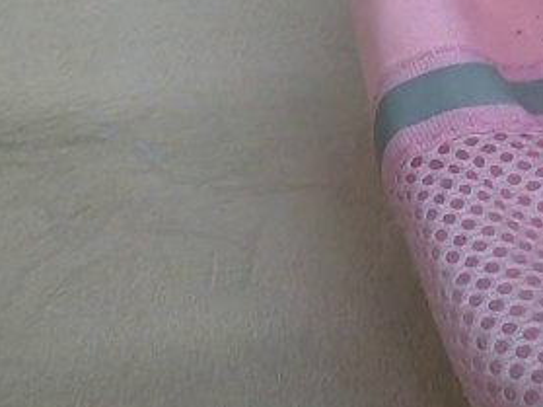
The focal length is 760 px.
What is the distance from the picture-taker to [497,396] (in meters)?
0.128

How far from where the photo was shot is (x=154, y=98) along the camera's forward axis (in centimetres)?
22.4

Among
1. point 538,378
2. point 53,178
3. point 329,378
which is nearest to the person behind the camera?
point 538,378

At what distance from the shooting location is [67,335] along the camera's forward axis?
17.6 cm

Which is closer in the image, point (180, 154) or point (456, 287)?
point (456, 287)

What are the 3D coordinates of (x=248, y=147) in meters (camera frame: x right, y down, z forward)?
(-0.007, -0.016, 0.213)

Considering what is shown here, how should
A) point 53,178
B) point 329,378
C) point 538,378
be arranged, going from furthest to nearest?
1. point 53,178
2. point 329,378
3. point 538,378

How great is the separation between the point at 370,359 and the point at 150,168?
0.258 ft

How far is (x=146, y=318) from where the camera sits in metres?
0.180

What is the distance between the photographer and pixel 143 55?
9.28 inches

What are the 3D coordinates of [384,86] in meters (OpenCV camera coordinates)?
(0.022, -0.023, 0.155)

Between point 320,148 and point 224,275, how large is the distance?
0.160 ft

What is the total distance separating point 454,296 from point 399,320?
4.8cm

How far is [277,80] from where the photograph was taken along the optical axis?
0.230m

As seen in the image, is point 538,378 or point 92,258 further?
point 92,258

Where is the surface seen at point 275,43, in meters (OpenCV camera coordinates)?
(0.001, -0.050, 0.240)

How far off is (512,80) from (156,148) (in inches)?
3.92

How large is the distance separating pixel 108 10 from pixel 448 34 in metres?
0.135

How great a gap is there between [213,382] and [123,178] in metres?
0.065

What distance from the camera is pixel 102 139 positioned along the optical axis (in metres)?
0.214

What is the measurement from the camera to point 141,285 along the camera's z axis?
7.28 inches

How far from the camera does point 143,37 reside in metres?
0.240

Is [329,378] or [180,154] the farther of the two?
[180,154]
